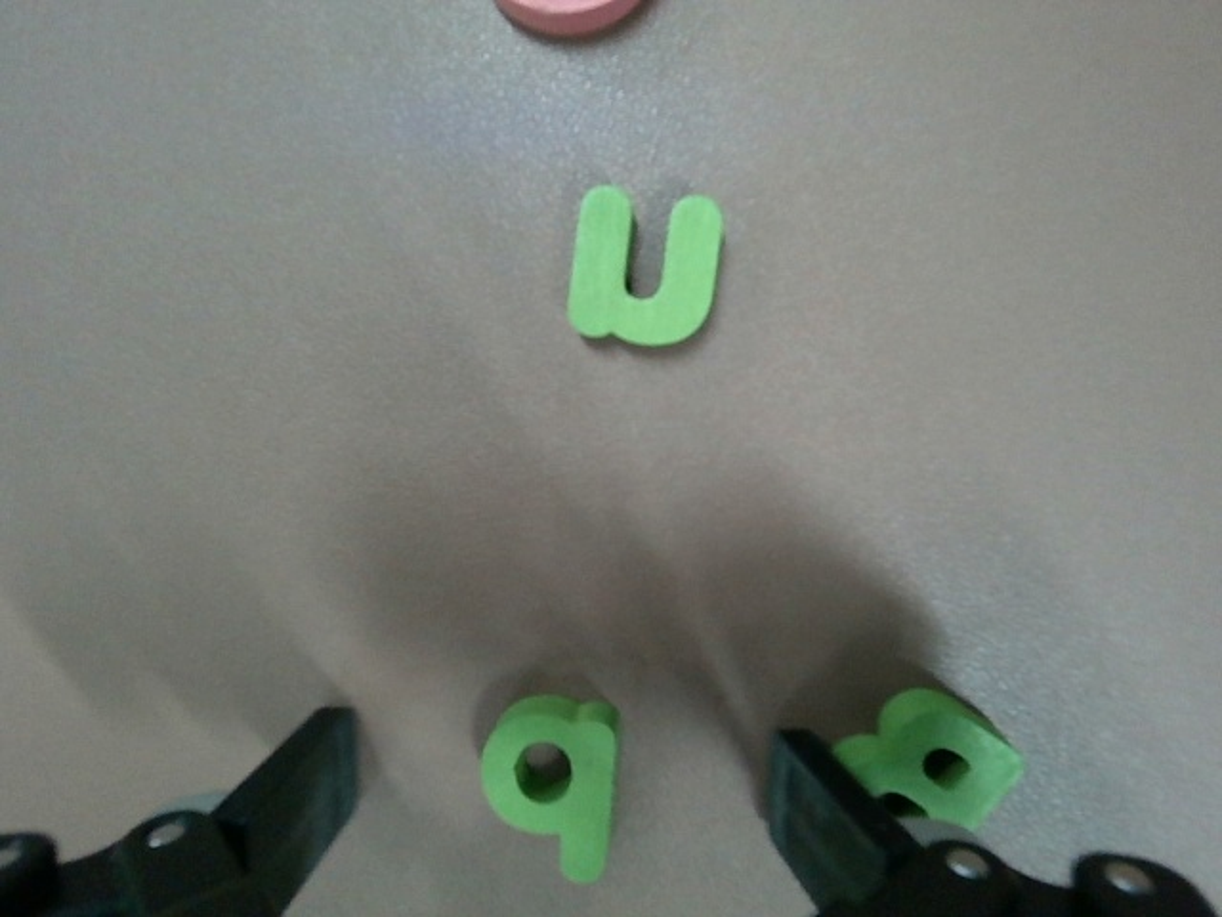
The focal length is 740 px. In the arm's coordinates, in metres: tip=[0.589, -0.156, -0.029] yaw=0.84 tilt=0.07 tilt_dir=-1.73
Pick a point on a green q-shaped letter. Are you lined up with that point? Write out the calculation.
Green q-shaped letter: pixel (554, 776)
Spot straight below the gripper: (570, 746)
Gap right in the picture: about 0.000 m
Gap up in the picture: about 0.006 m (as if seen from straight overhead; perspective puts the point's pixel below the landing spot)
Picture right, in the arm's axes = (cos(yaw), sin(yaw)) = (cos(0.84), sin(0.84)) = (0.667, 0.745)
Picture up, in the arm's axes = (-sin(yaw), cos(yaw)) = (-0.745, 0.667)
Move = gap right * picture right + gap up * picture up = 0.000 * (0.667, 0.745) + 0.006 * (-0.745, 0.667) = (-0.004, 0.004) m
Goal = tip + move = (0.589, -0.156) + (-0.004, 0.004) = (0.585, -0.152) m
Distance to move = sqrt((-0.004)^2 + 0.004^2) = 0.006 m
Lined up (within 0.02 m)? 0.006 < 0.02, so yes
